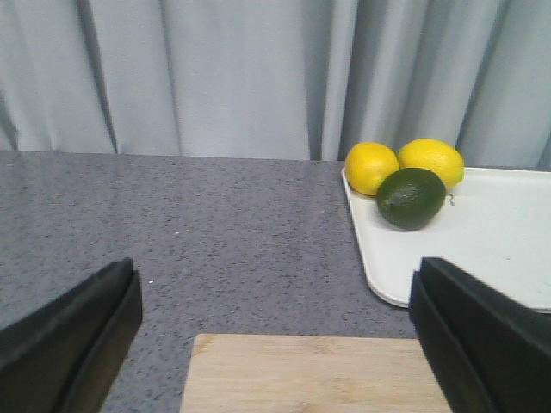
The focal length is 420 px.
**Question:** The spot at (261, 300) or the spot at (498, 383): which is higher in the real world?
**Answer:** the spot at (498, 383)

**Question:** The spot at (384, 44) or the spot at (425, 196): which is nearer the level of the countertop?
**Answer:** the spot at (425, 196)

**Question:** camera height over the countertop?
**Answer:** roughly 286mm

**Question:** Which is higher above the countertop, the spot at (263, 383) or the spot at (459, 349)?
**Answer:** the spot at (459, 349)

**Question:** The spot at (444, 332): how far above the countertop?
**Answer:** roughly 216mm

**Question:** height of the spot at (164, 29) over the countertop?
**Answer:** roughly 175mm

